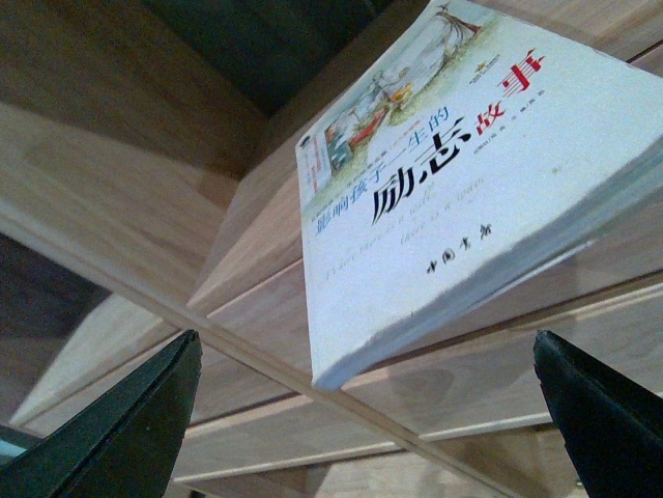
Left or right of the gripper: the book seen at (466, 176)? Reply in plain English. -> Going by the photo, right.
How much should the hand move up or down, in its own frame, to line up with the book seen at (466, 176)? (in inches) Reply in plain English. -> 0.7 in up in the wrist view.
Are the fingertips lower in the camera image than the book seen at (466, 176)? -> Yes.
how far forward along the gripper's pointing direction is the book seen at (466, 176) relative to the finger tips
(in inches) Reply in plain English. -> Roughly 2.7 in.
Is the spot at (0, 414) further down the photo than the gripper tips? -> Yes.
